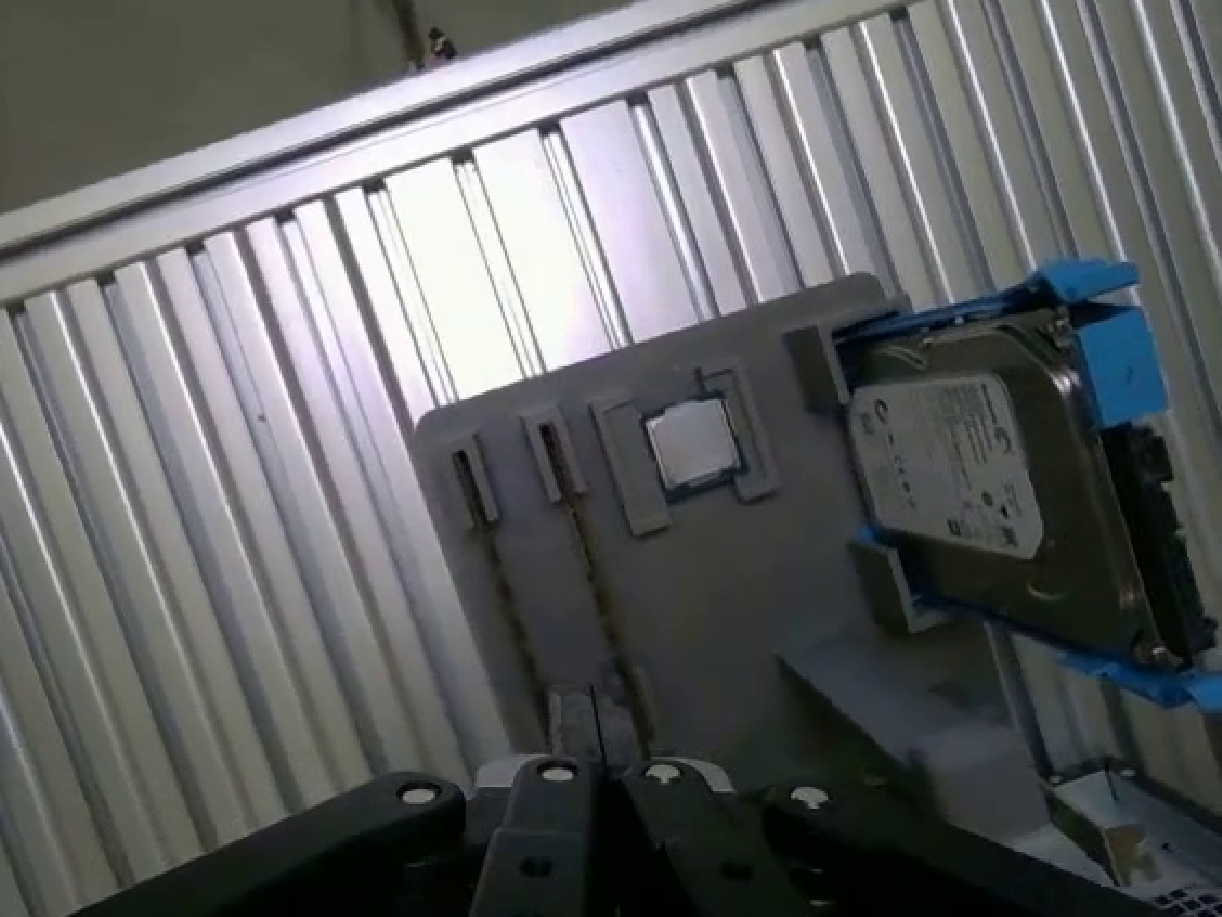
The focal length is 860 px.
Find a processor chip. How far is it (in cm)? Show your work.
Position in the image: (698, 447)
Opposite edges: (681, 405), (707, 483)
Span in the image = √((707 − 681)² + (483 − 405)²) = 82 px
Physical span ≈ 3.4 cm
Distance from the camera = focal length × physical span ÷ span in the image = 860 × 3.4 ÷ 82 = 35.7 cm
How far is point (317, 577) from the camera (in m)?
0.36
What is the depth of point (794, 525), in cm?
36.1
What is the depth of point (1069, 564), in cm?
23.8
